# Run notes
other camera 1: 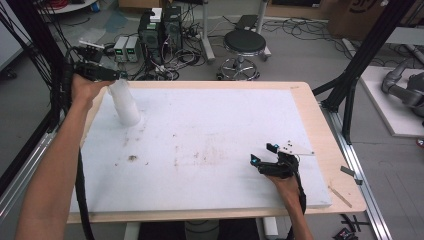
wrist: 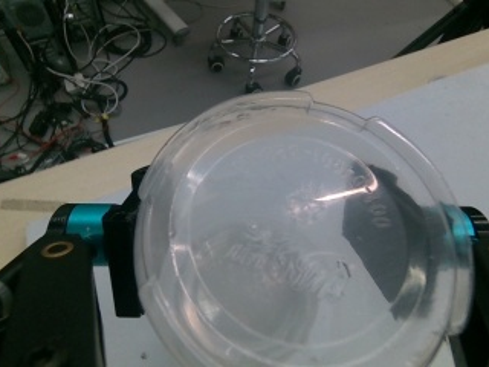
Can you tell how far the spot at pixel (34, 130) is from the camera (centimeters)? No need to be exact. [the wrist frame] 115 cm
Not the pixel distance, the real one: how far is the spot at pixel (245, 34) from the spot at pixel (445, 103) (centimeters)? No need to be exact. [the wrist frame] 113 cm
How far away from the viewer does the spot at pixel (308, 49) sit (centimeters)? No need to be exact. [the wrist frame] 147 cm
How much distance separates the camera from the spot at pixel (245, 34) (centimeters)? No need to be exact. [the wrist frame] 140 cm
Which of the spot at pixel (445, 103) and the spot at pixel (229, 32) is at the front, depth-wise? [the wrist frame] The spot at pixel (445, 103)
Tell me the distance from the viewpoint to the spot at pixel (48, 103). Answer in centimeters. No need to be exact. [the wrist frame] 120 cm
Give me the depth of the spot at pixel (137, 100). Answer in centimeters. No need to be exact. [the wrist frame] 127 cm
